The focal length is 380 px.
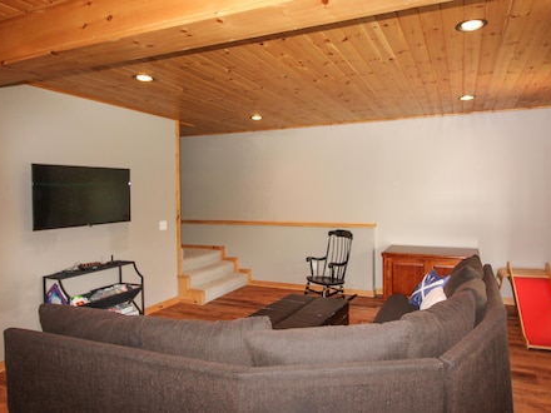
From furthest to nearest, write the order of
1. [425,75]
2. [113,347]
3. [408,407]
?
[425,75], [113,347], [408,407]

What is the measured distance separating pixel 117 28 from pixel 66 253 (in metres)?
2.79

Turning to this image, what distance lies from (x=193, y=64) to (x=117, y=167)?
6.46 feet

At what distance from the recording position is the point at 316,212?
5.90 metres

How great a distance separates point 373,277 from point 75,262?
3.70 metres

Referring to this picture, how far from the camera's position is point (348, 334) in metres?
1.75

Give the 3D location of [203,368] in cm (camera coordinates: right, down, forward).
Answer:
(-30, 71, 171)

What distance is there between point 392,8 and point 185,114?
3.92 m

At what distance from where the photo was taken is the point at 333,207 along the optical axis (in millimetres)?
5763

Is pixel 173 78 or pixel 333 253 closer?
pixel 173 78

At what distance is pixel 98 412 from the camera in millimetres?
1964

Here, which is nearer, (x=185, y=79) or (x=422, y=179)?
(x=185, y=79)

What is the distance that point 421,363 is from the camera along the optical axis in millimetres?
1551

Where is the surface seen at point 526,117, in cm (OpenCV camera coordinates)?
(318, -114, 444)

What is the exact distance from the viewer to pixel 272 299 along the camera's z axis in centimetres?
541

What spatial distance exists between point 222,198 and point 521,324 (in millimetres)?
4805

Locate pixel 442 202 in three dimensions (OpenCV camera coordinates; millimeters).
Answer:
(2308, -61, 4975)

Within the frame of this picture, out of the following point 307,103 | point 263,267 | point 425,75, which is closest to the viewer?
point 425,75

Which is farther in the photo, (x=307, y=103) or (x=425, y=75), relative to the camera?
(x=307, y=103)

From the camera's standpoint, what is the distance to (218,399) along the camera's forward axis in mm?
1658

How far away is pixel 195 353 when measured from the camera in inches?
73.8

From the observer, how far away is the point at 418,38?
7.96ft

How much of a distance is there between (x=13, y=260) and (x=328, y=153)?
3950 millimetres
